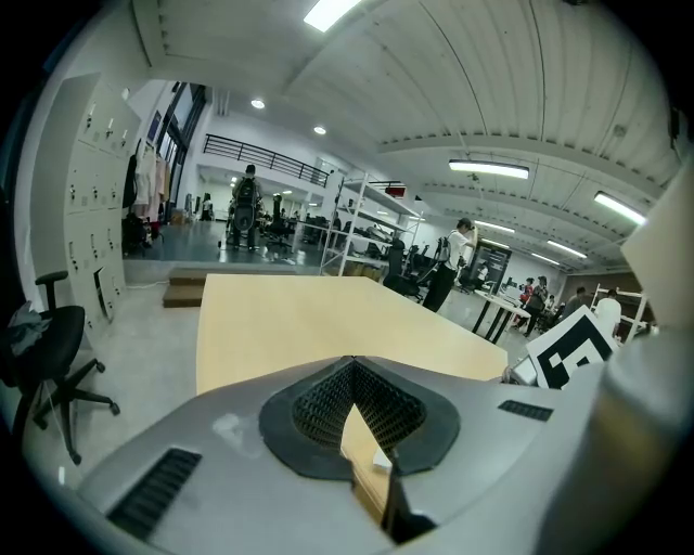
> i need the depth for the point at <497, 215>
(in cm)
approx. 351.5 cm
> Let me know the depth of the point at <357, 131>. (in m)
approx. 2.253 m
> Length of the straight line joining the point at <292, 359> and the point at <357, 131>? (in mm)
approx. 3298 mm
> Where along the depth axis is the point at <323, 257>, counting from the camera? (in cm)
approx. 289.7 cm
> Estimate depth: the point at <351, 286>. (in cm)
approx. 95.2 cm
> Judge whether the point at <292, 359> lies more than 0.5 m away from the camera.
no
